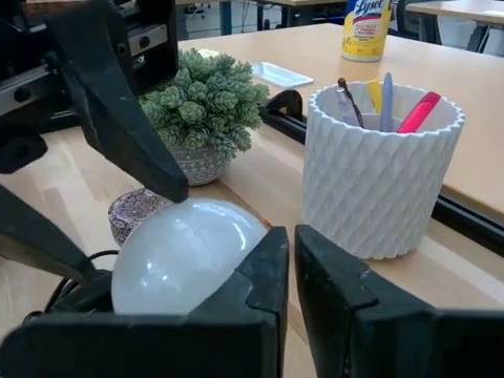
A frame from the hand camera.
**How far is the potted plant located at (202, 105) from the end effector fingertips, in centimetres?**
24 cm

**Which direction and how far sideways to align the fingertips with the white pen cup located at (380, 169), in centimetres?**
right: 7 cm

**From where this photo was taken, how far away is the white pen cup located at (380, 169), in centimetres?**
24 cm

